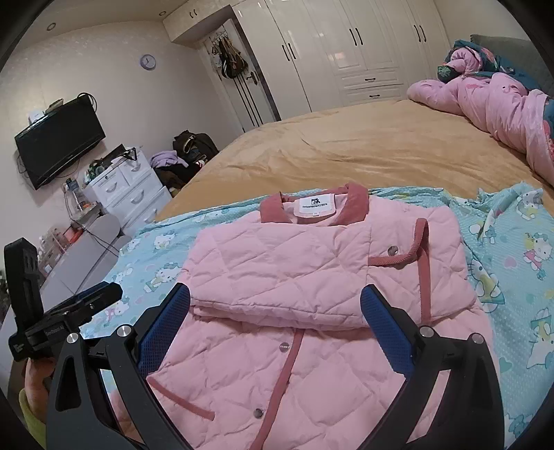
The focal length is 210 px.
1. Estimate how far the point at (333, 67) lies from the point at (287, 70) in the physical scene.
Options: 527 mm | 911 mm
527 mm
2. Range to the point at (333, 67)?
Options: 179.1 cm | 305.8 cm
179.1 cm
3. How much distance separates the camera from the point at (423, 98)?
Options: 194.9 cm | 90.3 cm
90.3 cm
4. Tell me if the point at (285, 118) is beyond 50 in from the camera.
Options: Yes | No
Yes
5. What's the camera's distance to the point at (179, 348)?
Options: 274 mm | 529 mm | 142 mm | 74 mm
274 mm
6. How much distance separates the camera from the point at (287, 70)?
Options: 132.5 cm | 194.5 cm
194.5 cm
